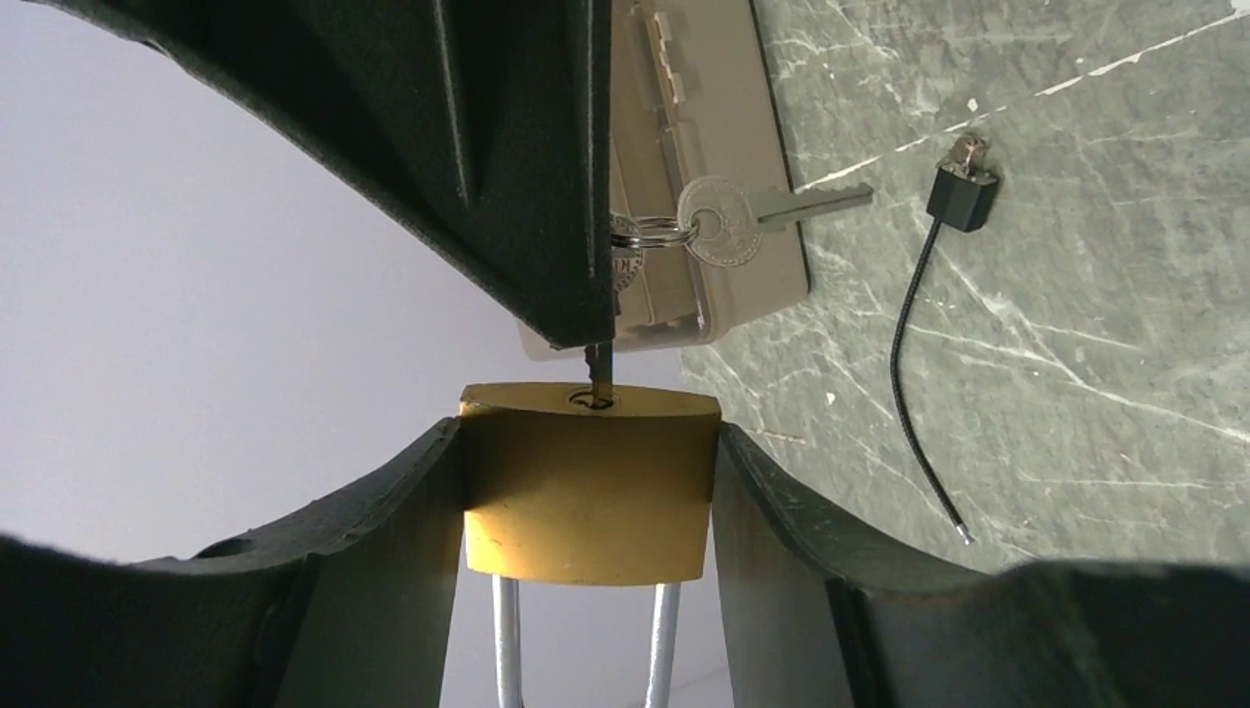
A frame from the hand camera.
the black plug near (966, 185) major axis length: 5.1 cm
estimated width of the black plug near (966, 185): 3.5 cm
